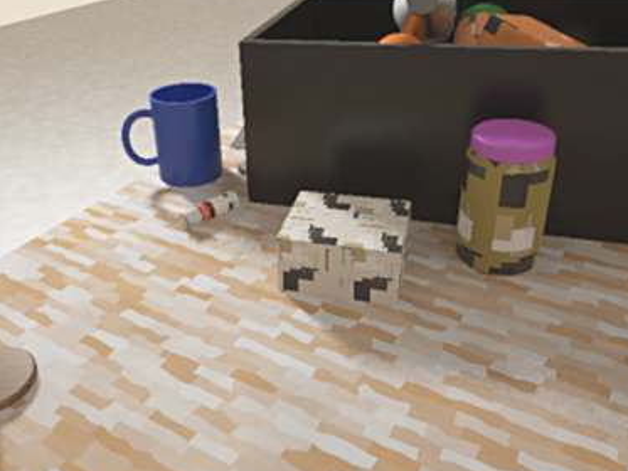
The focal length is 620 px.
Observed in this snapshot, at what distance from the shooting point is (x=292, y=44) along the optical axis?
1.832 feet

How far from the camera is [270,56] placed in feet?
1.865

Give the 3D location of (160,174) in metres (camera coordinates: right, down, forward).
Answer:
(-0.175, -0.070, 0.698)

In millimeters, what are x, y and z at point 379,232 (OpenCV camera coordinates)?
(51, -2, 505)

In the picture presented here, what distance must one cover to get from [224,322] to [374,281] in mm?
121

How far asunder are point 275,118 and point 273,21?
0.119 meters

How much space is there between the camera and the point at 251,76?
1.912ft

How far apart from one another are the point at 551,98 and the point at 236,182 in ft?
1.084

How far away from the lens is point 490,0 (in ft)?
2.414

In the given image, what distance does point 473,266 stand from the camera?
0.542 meters

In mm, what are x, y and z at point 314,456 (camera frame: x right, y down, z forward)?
(-1, 131, 383)

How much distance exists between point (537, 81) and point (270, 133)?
24.0 cm

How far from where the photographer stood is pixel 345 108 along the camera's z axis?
1.897 feet

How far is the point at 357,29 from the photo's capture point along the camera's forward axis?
78.5cm

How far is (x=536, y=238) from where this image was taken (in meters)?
0.525

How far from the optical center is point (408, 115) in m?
0.568
